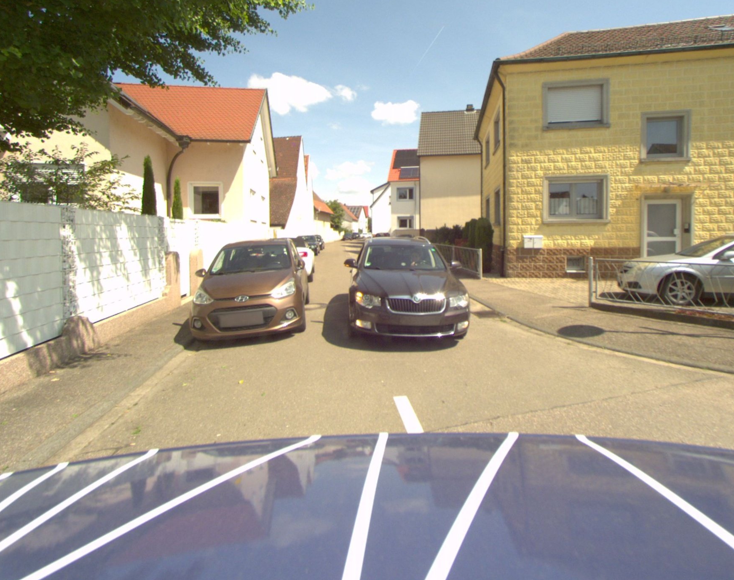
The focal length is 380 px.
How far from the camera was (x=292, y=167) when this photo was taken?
110 ft

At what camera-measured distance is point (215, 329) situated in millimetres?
5196

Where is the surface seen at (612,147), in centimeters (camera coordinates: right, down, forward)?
(732, -422, 1064)

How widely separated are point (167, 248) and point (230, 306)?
406 centimetres

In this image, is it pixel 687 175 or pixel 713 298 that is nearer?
pixel 713 298

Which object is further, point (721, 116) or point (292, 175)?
point (292, 175)

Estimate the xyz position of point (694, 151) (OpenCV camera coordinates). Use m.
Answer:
(9.44, -3.97, 10.22)

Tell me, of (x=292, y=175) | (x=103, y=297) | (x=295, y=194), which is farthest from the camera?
(x=292, y=175)

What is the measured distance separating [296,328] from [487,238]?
9412mm

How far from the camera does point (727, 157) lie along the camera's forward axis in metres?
10.1

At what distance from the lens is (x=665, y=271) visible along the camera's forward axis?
625cm

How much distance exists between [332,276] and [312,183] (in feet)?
114

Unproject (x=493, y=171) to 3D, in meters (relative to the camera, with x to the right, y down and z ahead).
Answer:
(5.24, -4.91, 15.13)

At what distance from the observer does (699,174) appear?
33.7 ft

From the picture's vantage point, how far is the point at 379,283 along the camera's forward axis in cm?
586

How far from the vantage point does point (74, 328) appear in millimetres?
5442

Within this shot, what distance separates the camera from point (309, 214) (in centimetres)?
4165

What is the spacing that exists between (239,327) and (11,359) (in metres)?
2.30

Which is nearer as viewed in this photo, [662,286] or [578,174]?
[662,286]

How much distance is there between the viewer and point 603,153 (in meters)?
10.7

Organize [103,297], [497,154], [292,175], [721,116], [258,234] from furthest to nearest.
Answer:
[292,175] → [258,234] → [497,154] → [721,116] → [103,297]

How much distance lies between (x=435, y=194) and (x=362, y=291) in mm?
20406

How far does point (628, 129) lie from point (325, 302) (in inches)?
397
